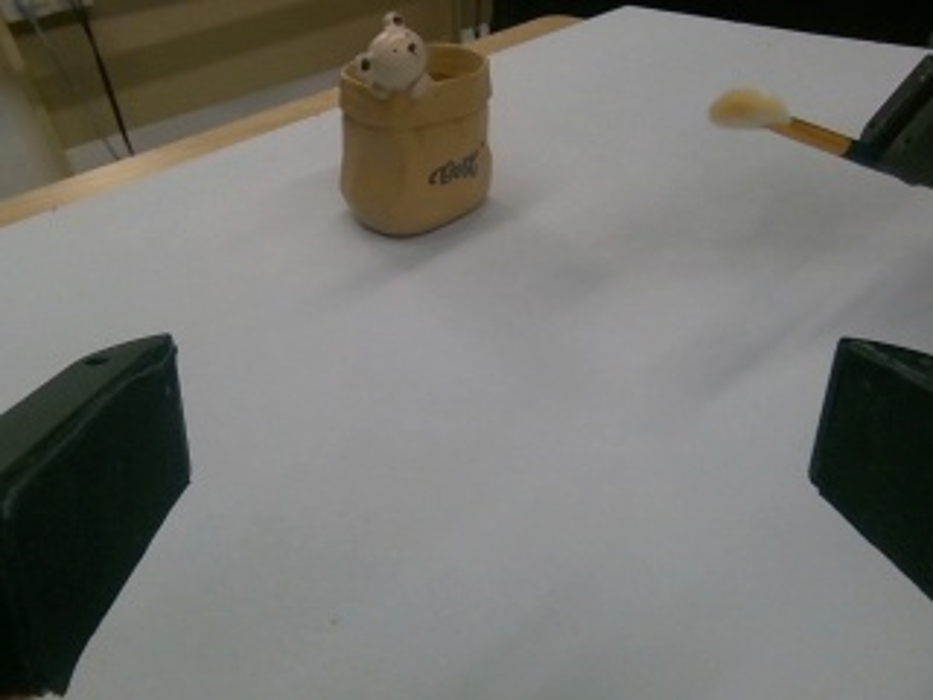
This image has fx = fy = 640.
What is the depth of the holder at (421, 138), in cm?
32.9
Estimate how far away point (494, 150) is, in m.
0.42
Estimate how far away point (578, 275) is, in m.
0.30
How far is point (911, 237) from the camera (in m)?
0.31
